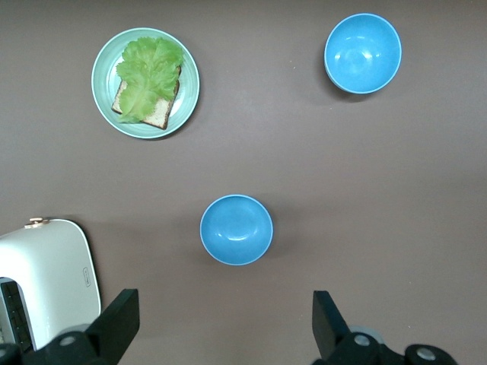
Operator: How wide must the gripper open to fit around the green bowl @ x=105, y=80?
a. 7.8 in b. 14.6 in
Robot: a
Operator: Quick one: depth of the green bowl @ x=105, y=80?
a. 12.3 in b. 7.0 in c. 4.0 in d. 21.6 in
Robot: d
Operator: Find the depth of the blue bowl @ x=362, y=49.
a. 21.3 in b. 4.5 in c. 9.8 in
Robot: a
